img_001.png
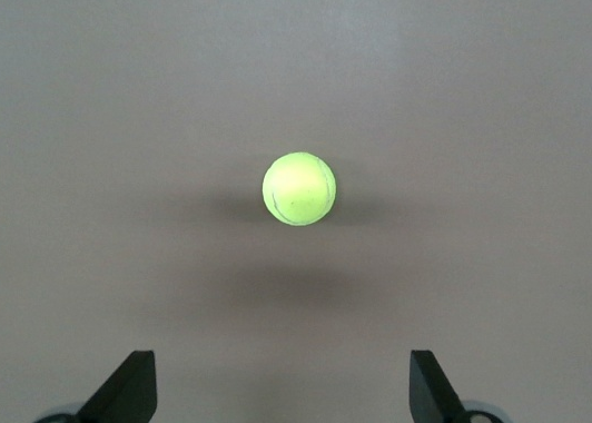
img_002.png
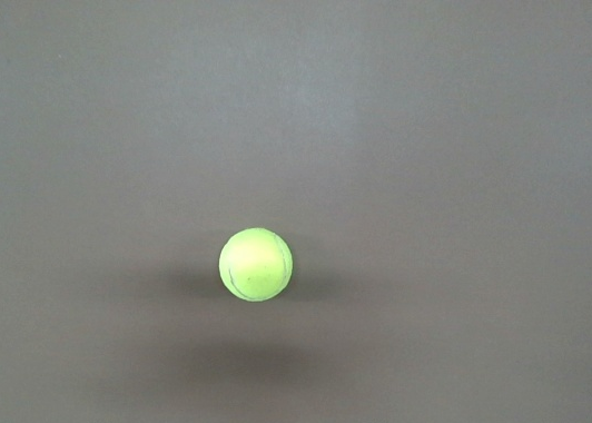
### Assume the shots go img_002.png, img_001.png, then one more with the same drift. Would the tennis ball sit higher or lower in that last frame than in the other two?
higher

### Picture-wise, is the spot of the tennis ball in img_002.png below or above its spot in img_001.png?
below

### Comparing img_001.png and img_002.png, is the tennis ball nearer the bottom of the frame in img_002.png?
yes

